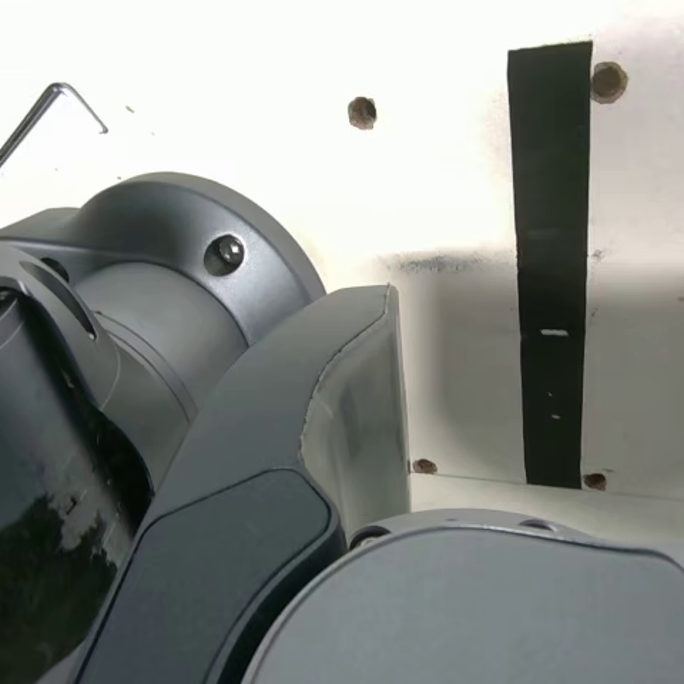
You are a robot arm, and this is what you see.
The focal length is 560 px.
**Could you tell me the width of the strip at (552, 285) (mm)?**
19 millimeters wide.

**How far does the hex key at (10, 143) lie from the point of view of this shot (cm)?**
It's 19.4 centimeters away.

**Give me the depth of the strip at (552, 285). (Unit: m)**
0.167 meters.

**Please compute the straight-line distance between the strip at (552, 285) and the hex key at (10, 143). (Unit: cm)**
Just about 19.2 centimeters.

